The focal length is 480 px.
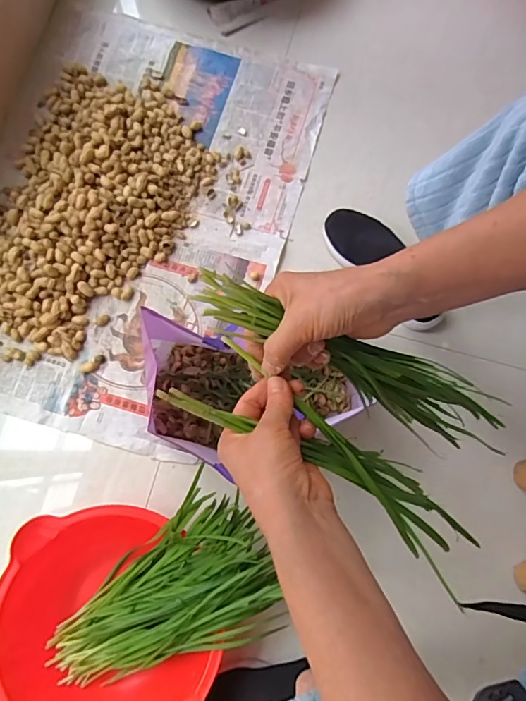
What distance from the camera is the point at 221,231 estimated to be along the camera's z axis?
0.817 m

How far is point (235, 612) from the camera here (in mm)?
599

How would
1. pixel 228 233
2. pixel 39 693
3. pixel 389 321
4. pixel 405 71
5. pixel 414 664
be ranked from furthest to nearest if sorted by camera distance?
1. pixel 405 71
2. pixel 228 233
3. pixel 39 693
4. pixel 389 321
5. pixel 414 664

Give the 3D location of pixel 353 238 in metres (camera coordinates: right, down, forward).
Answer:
(0.149, -0.184, 0.787)

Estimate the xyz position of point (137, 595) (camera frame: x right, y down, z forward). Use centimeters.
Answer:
(-16.9, 32.9, 64.2)

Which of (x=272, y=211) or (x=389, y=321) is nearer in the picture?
(x=389, y=321)

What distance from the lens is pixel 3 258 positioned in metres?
0.772

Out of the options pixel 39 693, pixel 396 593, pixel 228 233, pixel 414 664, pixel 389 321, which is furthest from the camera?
pixel 228 233

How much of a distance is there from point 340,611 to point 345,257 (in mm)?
604

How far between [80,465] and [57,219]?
393 mm

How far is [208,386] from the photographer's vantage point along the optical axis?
696 mm

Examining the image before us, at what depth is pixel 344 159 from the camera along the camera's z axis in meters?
0.871

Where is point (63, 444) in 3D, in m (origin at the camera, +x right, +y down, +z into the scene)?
(-0.308, 0.146, 0.740)

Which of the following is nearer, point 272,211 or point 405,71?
point 272,211

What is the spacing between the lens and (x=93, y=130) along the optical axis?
816 millimetres

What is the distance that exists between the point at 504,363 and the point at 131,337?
61.7 centimetres

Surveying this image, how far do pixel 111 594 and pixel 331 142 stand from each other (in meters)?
0.821

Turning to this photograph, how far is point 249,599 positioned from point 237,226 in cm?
57.1

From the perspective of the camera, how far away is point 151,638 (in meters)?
0.621

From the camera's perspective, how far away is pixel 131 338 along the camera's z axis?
77.9 centimetres

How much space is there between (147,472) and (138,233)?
388 mm

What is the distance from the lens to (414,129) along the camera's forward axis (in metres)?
0.911
